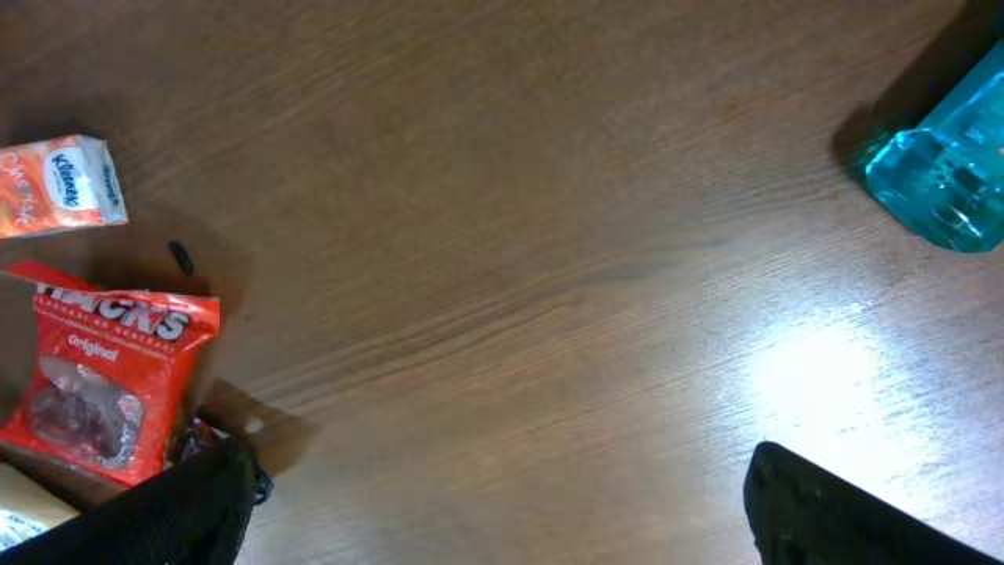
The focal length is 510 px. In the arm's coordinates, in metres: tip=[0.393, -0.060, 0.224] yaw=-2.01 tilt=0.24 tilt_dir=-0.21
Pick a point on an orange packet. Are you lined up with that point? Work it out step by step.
Orange packet: pixel (60, 195)
Spot straight below the gripper: (519, 264)
Error right in the picture ~ -0.271 m
Error up in the picture ~ 0.042 m
Picture right, in the arm's axes = (cos(yaw), sin(yaw)) = (cos(-2.01), sin(-2.01)) = (-0.425, -0.905)
Picture up, in the arm's axes = (-sin(yaw), cos(yaw)) = (0.905, -0.425)
Move = error right * picture right + error up * picture up = -0.271 * (-0.425, -0.905) + 0.042 * (0.905, -0.425) = (0.153, 0.227) m
Goal = tip + move = (0.393, -0.060) + (0.153, 0.227) = (0.546, 0.167) m
Distance to move = sqrt(0.153**2 + 0.227**2) = 0.274 m
Lined up (within 0.02 m)? 0.274 >= 0.02, so no
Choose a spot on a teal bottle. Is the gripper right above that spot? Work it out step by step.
Teal bottle: pixel (935, 170)
Spot straight below the gripper: (519, 264)
Error right in the picture ~ 0.225 m
Error up in the picture ~ 0.059 m
Picture right, in the arm's axes = (cos(yaw), sin(yaw)) = (cos(-2.01), sin(-2.01)) = (-0.425, -0.905)
Picture up, in the arm's axes = (-sin(yaw), cos(yaw)) = (0.905, -0.425)
Move = error right * picture right + error up * picture up = 0.225 * (-0.425, -0.905) + 0.059 * (0.905, -0.425) = (-0.042, -0.229) m
Goal = tip + move = (0.393, -0.060) + (-0.042, -0.229) = (0.351, -0.289) m
Distance to move = sqrt((-0.042)**2 + (-0.229)**2) = 0.233 m
Lined up (within 0.02 m)? 0.233 >= 0.02, so no
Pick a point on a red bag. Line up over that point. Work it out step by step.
Red bag: pixel (123, 338)
Spot straight below the gripper: (519, 264)
Error right in the picture ~ -0.244 m
Error up in the picture ~ -0.045 m
Picture right, in the arm's axes = (cos(yaw), sin(yaw)) = (cos(-2.01), sin(-2.01)) = (-0.425, -0.905)
Picture up, in the arm's axes = (-sin(yaw), cos(yaw)) = (0.905, -0.425)
Move = error right * picture right + error up * picture up = -0.244 * (-0.425, -0.905) + (-0.045) * (0.905, -0.425) = (0.063, 0.240) m
Goal = tip + move = (0.393, -0.060) + (0.063, 0.240) = (0.456, 0.180) m
Distance to move = sqrt(0.063**2 + 0.240**2) = 0.248 m
Lined up before moving (within 0.02 m)? 0.248 >= 0.02, so no
